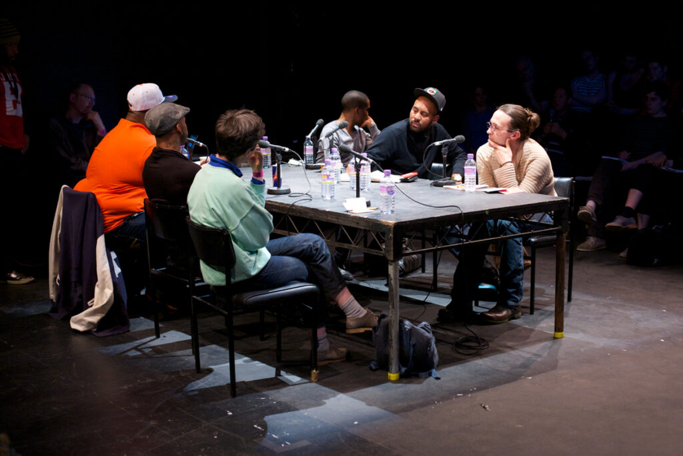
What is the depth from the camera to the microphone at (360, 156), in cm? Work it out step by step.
Edge pixels: (338, 149), (382, 169)
Physical size parallel to the image plane ≈ 24.5 cm
Size in pixels = √((382 − 338)² + (169 − 149)²) = 48 px
Focal length ≈ 730 px
Depth = focal length × physical size / size in pixels = 730 × 24.5 / 48 = 372.6 cm
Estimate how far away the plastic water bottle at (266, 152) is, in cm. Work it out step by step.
Edge pixels: (264, 135), (268, 170)
Physical size parallel to the image plane ≈ 26.0 cm
Size in pixels = √((268 − 264)² + (170 − 135)²) = 35 px
Depth = focal length × physical size / size in pixels = 730 × 26.0 / 35 = 542.3 cm
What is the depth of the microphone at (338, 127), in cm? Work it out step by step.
Edge pixels: (324, 138), (346, 121)
Physical size parallel to the image plane ≈ 17.0 cm
Size in pixels = √((346 − 324)² + (138 − 121)²) = 28 px
Depth = focal length × physical size / size in pixels = 730 × 17.0 / 28 = 443.2 cm
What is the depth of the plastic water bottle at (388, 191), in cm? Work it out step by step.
Edge pixels: (387, 169), (387, 214)
Physical size parallel to the image plane ≈ 21.1 cm
Size in pixels = 214 − 169 = 45 px
Depth = focal length × physical size / size in pixels = 730 × 21.1 / 45 = 342.3 cm
